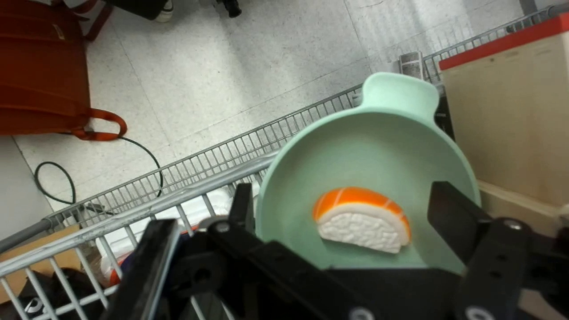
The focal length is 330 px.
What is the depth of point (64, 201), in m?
0.94
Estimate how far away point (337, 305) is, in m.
0.07
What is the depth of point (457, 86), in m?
0.20
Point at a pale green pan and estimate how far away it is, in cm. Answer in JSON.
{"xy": [376, 147], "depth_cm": 18.4}
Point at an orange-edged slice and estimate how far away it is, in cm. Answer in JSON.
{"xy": [360, 219], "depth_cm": 19.1}
